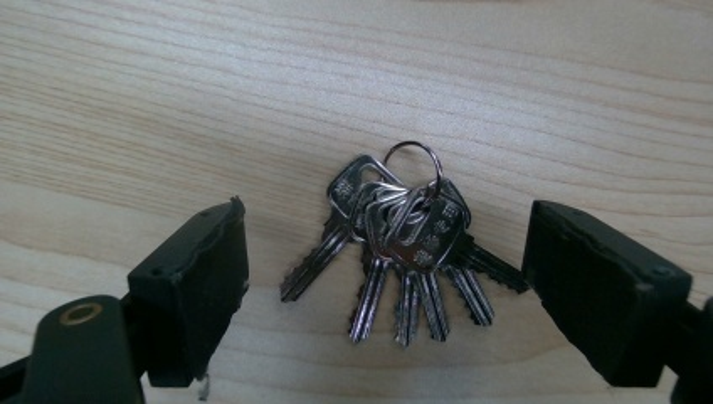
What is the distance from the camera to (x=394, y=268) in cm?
11.6

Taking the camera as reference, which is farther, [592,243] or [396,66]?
[396,66]

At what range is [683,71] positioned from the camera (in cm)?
11.4

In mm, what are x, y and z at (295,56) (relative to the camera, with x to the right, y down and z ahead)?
(-18, -44, 111)

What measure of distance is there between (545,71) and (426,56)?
3.8cm

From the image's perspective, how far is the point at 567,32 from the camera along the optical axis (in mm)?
112

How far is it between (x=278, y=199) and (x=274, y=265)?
0.069 ft

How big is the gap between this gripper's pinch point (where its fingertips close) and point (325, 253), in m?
0.021

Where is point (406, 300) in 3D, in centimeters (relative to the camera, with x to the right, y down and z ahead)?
(1.6, 3.2, 11.7)

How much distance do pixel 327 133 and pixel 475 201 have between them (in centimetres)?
5.1

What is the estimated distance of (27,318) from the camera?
0.384 feet

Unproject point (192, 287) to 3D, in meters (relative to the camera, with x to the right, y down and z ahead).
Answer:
(-0.030, 0.016, 0.066)

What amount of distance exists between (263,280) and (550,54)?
0.115m

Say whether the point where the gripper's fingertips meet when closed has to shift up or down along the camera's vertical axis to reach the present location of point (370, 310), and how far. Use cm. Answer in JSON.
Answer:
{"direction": "down", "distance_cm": 2.8}

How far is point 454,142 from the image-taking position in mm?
114

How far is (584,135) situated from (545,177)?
0.018m

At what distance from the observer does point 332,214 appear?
114 mm

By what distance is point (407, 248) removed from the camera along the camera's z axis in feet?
0.367

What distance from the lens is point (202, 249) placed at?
0.231 ft

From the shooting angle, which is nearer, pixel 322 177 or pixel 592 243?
pixel 592 243

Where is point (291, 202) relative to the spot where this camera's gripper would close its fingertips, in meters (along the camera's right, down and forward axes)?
(-0.029, -0.006, 0.003)

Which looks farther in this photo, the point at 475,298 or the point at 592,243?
the point at 475,298

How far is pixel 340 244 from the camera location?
0.114 metres

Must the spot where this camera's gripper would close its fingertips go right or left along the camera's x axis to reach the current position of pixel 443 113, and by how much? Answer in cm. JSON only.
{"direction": "right", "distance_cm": 1.8}

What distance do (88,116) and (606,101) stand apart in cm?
16.1
